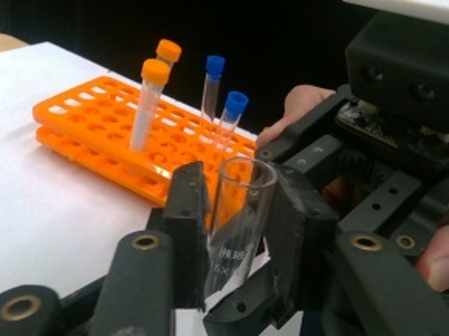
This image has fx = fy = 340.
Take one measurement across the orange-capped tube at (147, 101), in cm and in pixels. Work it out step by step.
Real size: about 7.9 cm
Opposite edges: (136, 149), (158, 60)
Size in pixels = sqrt((158 - 136)^2 + (149 - 60)^2) = 92 px
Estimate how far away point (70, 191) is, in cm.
31.3
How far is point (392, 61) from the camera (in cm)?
12.6
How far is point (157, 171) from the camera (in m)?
0.295
